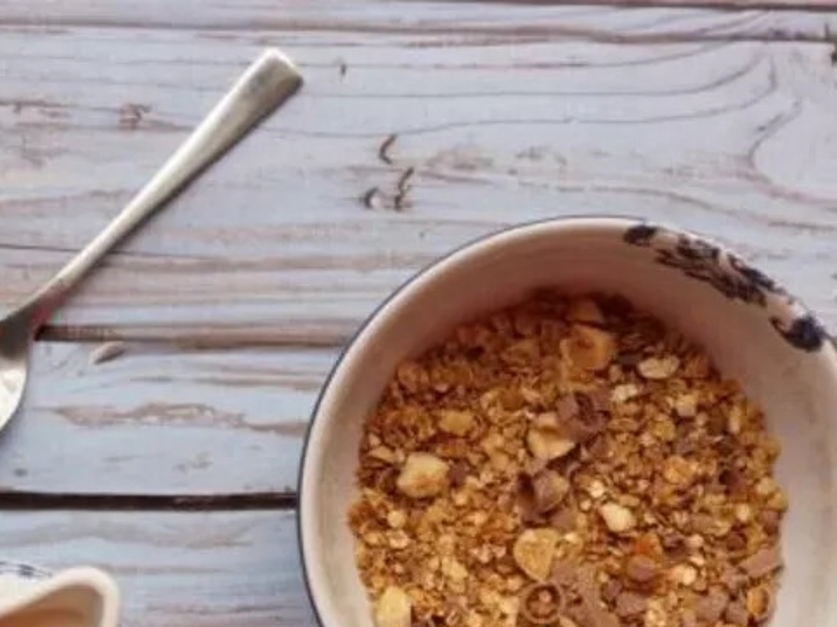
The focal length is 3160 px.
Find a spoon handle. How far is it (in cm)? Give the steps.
Position in the image: (179, 168)
Edge pixels: (19, 317), (290, 61)
Size in the image = √((290 - 19)² + (317 - 61)²) = 373 px
True size ≈ 9.3 cm
Depth = focal length · true size / size in the image = 3160 · 9.3 / 373 = 78.8 cm
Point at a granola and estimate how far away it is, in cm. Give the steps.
Position in the image: (569, 508)
Edge pixels: (364, 439), (777, 581)
Size in the image = √((777 - 364)² + (581 - 439)²) = 437 px
True size ≈ 10.7 cm
Depth = focal length · true size / size in the image = 3160 · 10.7 / 437 = 77.4 cm
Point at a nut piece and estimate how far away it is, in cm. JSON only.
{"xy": [394, 617], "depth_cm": 76.8}
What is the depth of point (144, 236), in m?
0.790
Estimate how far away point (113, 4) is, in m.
0.796
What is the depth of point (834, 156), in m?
0.797
